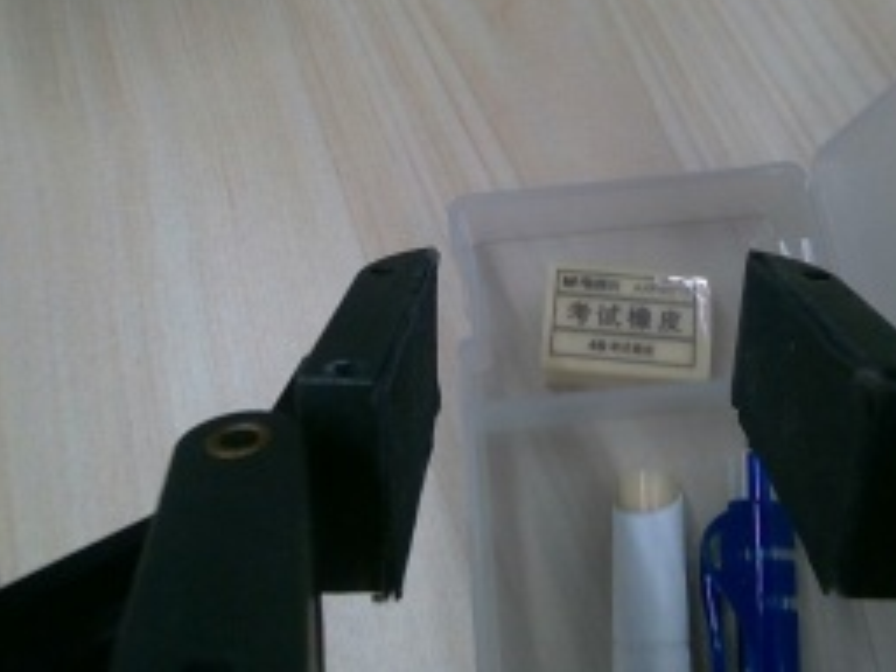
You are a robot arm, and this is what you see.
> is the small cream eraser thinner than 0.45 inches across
No
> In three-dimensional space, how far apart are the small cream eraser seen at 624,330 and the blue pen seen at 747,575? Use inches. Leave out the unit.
1.9
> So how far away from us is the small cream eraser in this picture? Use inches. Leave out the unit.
5.8
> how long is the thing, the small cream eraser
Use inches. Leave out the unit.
1.3
